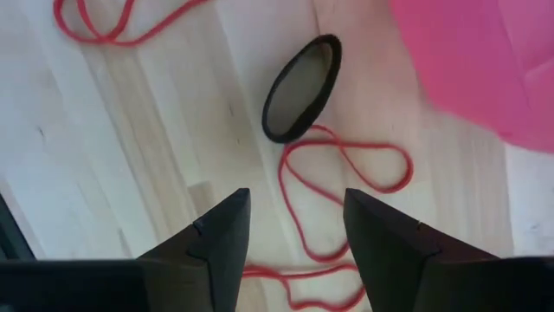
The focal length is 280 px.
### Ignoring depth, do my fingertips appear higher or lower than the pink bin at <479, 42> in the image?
lower

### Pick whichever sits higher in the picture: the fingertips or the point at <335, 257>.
the fingertips

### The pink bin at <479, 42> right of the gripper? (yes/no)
yes

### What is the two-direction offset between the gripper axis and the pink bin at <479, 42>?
5.8 cm right, then 5.9 cm up

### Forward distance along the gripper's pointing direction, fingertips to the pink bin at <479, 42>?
roughly 0.6 cm

